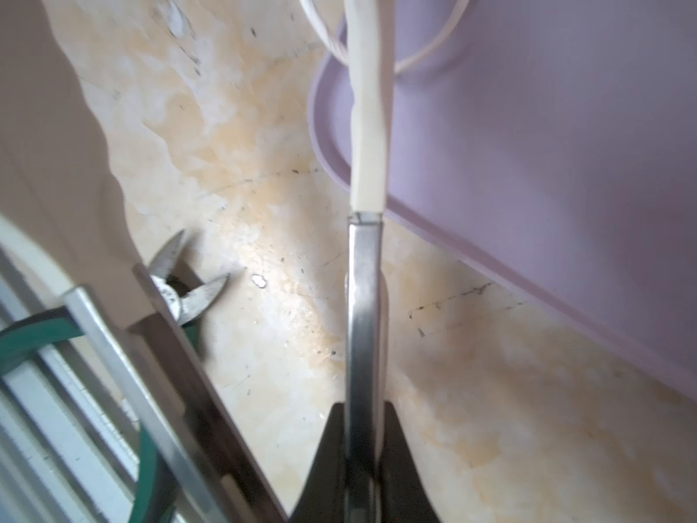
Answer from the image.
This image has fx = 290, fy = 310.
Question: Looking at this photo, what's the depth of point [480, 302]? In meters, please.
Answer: About 0.126 m.

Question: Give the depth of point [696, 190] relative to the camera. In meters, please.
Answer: About 0.108 m.

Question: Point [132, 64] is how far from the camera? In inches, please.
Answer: About 5.8 in.

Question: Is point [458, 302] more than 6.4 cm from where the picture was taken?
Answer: Yes.

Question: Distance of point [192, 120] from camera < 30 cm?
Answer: Yes.

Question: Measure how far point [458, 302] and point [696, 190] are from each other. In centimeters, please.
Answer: About 9.6 cm.

